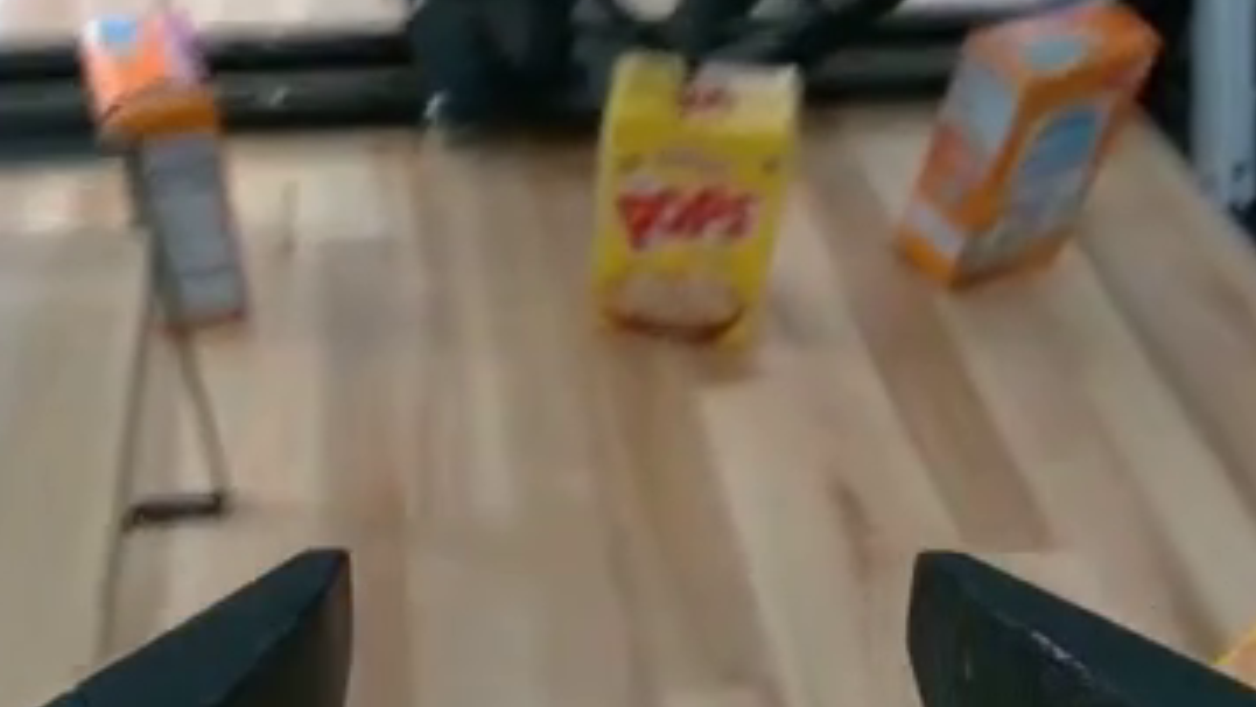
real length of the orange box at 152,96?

~0.135 m

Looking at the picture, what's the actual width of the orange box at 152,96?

~0.037 m

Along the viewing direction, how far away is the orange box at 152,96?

~0.435 m

